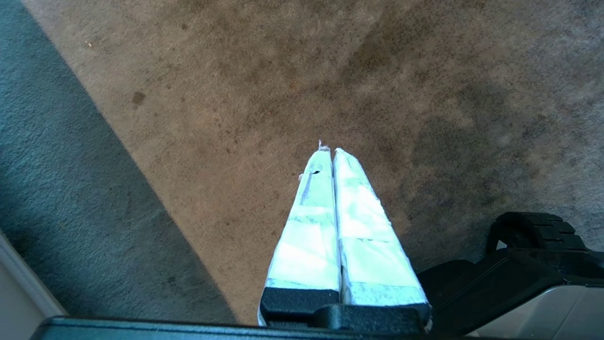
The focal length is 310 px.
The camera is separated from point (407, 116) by 496 mm.
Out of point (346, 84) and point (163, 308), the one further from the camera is point (163, 308).
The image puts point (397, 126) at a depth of 499 mm.
